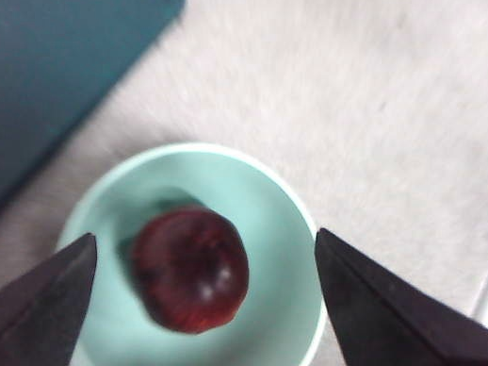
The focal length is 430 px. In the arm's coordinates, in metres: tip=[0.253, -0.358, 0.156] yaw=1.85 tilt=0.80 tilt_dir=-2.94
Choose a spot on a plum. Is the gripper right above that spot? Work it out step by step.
Plum: at (189, 270)
Going straight down, the gripper lands at: (197, 276)
Gap right in the image ≈ -0.003 m
Gap up in the image ≈ 0.003 m
Image right, in the arm's axes = (cos(yaw), sin(yaw)) = (cos(1.85), sin(1.85)) = (-0.276, 0.961)
Image up, in the arm's axes = (-sin(yaw), cos(yaw)) = (-0.961, -0.276)
Move = gap right × image right + gap up × image up = -0.003 × (-0.276, 0.961) + 0.003 × (-0.961, -0.276) = (-0.002, -0.004) m
Goal = tip + move = (0.253, -0.358) + (-0.002, -0.004) = (0.251, -0.362) m
Distance to move = √((-0.002)² + (-0.004)²) = 0.004 m
Lined up (within 0.02 m)? 0.004 < 0.02, so yes
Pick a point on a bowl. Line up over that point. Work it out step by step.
Bowl: at (281, 225)
Going straight down, the gripper lands at: (197, 276)
Gap right in the image ≈ 0.046 m
Gap up in the image ≈ 0.029 m
Image right, in the arm's axes = (cos(yaw), sin(yaw)) = (cos(1.85), sin(1.85)) = (-0.276, 0.961)
Image up, in the arm's axes = (-sin(yaw), cos(yaw)) = (-0.961, -0.276)
Move = gap right × image right + gap up × image up = 0.046 × (-0.276, 0.961) + 0.029 × (-0.961, -0.276) = (-0.041, 0.036) m
Goal = tip + move = (0.253, -0.358) + (-0.041, 0.036) = (0.212, -0.322) m
Distance to move = √((-0.041)² + 0.036²) = 0.055 m
Lined up before moving (within 0.02 m)? 0.055 ≥ 0.02, so no
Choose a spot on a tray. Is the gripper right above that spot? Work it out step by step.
Tray: at (2, 65)
Going straight down, the gripper lands at: (197, 276)
Gap right in the image ≈ -0.120 m
Gap up in the image ≈ 0.131 m
Image right, in the arm's axes = (cos(yaw), sin(yaw)) = (cos(1.85), sin(1.85)) = (-0.276, 0.961)
Image up, in the arm's axes = (-sin(yaw), cos(yaw)) = (-0.961, -0.276)
Move = gap right × image right + gap up × image up = -0.120 × (-0.276, 0.961) + 0.131 × (-0.961, -0.276) = (-0.093, -0.151) m
Goal = tip + move = (0.253, -0.358) + (-0.093, -0.151) = (0.160, -0.509) m
Distance to move = √((-0.093)² + (-0.151)²) = 0.177 m
Lined up (within 0.02 m)? 0.177 ≥ 0.02, so no
